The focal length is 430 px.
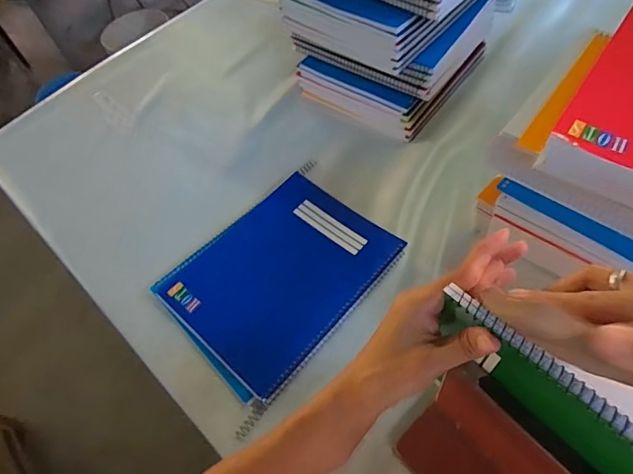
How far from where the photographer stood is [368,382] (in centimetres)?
30.1

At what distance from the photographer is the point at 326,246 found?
1.861 feet

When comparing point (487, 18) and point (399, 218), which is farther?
point (487, 18)

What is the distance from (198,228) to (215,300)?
6.93 inches

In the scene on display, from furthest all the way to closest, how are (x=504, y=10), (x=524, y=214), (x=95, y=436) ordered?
(x=95, y=436) → (x=504, y=10) → (x=524, y=214)

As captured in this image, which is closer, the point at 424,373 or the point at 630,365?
the point at 630,365

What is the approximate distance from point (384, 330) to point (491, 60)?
2.051 feet

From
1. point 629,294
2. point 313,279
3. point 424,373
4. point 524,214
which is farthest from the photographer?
point 313,279

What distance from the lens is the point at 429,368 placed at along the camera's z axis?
29.1 centimetres

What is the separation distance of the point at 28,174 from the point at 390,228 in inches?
24.97

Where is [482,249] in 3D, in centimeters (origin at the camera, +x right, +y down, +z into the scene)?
(11.9, 0.9, 30.1)

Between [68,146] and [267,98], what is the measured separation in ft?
1.206

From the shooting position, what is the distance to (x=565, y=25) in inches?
29.90

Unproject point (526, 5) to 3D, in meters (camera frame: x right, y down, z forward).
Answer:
(0.405, -0.447, 0.805)

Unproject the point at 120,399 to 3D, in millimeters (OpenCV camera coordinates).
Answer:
(-677, 567, 1530)

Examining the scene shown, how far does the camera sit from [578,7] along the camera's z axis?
777 millimetres

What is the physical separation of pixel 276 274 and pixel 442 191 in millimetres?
260

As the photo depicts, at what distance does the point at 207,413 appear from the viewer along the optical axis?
1.628 feet

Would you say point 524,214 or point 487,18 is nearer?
point 524,214

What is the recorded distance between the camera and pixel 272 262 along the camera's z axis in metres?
0.566

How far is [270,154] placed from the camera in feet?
2.338

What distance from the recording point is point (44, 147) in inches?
31.10

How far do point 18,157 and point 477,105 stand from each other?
78.5 cm
